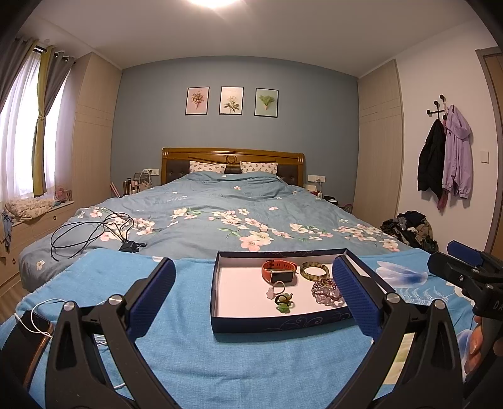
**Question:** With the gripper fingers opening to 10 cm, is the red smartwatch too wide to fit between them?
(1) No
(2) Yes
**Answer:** (1) No

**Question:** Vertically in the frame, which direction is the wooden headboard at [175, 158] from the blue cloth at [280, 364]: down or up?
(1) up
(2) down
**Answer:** (1) up

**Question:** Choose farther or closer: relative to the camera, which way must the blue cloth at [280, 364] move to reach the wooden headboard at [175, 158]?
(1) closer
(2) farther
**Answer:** (2) farther

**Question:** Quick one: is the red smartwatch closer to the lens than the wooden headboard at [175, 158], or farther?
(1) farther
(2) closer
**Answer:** (2) closer

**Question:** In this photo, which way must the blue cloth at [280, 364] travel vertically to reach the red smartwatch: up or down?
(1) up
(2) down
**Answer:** (1) up

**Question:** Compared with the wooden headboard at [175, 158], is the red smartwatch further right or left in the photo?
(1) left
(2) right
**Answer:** (2) right

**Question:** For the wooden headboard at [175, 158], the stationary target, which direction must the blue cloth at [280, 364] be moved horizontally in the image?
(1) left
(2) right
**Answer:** (1) left

